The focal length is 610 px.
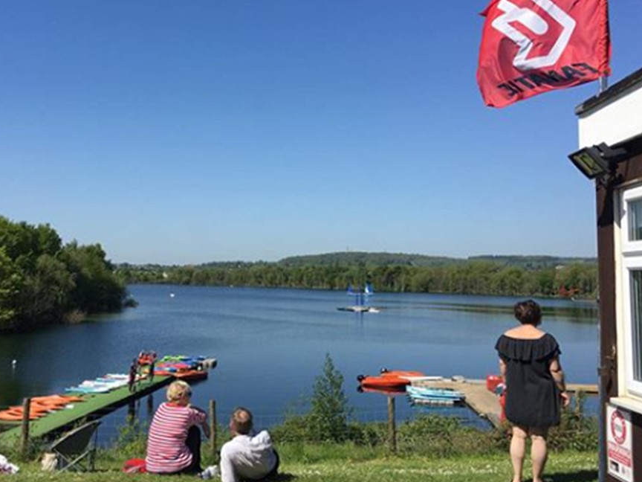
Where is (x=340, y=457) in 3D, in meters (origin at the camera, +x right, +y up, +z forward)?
(0.32, -3.51, 9.79)

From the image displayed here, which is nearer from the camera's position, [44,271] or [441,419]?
[441,419]

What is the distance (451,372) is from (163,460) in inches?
1314

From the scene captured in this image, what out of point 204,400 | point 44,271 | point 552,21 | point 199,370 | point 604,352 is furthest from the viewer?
point 44,271

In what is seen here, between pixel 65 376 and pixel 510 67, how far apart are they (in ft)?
104

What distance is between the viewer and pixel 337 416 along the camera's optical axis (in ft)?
45.4

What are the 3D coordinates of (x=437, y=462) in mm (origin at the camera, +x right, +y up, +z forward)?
(1677, -3189, 8709)

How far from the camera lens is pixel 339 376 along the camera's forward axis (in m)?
14.9

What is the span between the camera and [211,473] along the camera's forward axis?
5.89m

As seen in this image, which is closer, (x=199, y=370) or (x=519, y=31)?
(x=519, y=31)

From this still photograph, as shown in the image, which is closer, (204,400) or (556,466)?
(556,466)

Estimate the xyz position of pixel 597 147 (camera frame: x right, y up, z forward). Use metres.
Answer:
(1.90, 0.64, 4.18)

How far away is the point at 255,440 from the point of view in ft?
18.4

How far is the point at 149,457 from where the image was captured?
19.7ft

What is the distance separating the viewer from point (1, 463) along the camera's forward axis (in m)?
7.13

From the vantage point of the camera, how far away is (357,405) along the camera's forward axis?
86.2ft

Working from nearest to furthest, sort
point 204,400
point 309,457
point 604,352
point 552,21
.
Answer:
point 604,352, point 552,21, point 309,457, point 204,400

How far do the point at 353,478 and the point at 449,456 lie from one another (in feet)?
13.6

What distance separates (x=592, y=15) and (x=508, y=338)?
2.75 metres

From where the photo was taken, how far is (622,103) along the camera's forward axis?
4070 mm

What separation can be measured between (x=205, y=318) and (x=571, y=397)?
206ft

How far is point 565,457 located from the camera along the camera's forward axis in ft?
27.8

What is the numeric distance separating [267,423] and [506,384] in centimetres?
1626
